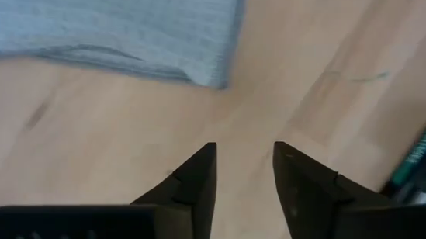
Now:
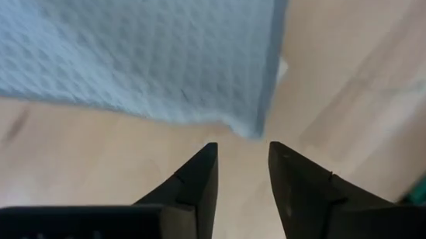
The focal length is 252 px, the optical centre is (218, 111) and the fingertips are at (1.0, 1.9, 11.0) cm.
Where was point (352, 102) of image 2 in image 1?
[328, 91]
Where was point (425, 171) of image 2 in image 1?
[402, 155]
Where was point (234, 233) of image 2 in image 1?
[232, 223]
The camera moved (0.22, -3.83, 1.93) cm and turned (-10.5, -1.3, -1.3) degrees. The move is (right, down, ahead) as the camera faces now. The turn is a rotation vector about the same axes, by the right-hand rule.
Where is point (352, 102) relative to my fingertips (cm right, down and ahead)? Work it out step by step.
Same point in image 1: (328, 91)
Lens distortion: small
Without the rotation = (328, 91) rotated by (10.5, 1.3, 1.3) degrees = (339, 46)
Disparity in y = 46 − 102 = -56 px
Pixels from centre = 46 − 111 = -65 px
Depth = (focal length × move down − pixels from centre × move ahead) / disparity = (252 × (-3.83) − (-65) × 1.93) / (-56) = (-965.16 − (-125.45)) / (-56) = -839.71 / (-56) = 15.0 cm
Right of the camera = (x − centre x) × depth / focal length = (352 − 218) × 15.0 / 252 = 8.0 cm
Down from the camera = (y − centre y) × depth / focal length = (102 − 111) × 15.0 / 252 = -0.5 cm
Offset = (right, down, depth) − fingertips = (8.0, -0.5, 15.0) − (1.0, 1.9, 11.0) = (7.0, -2.4, 4.0) cm
Between the fingers? no
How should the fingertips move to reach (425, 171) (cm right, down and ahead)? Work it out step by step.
Same point in image 1: (402, 155)
Lens distortion: small
Without the rotation = (402, 155) rotated by (10.5, 1.3, 1.3) degrees = (407, 113)
Disparity in y = 113 − 171 = -58 px
Pixels from centre = 113 − 111 = 2 px
Depth = (focal length × move down − pixels from centre × move ahead) / disparity = (252 × (-3.83) − 2 × 1.93) / (-58) = (-965.16 − 3.86) / (-58) = -969.02 / (-58) = 16.7 cm
Right of the camera ≈ 13.9 cm
Down from the camera ≈ 4.0 cm
Offset = (right, down, depth) − fingertips = (13.9, 4.0, 16.7) − (1.0, 1.9, 11.0) = (12.9, 2.1, 5.7) cm
Between the fingers? no
